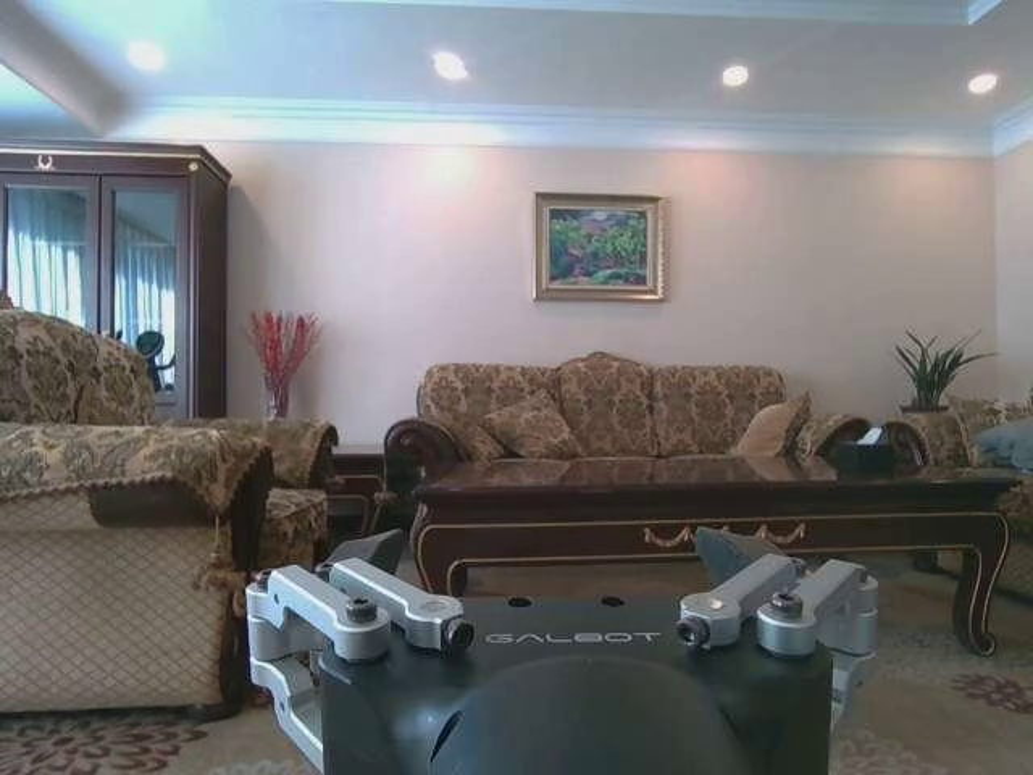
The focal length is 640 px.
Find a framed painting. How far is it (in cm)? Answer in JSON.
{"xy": [598, 246], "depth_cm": 389.2}
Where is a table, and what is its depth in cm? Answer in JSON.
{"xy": [710, 509], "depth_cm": 175.2}
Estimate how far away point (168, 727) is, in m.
1.434
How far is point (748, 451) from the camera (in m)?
3.305
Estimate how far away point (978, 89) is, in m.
3.660
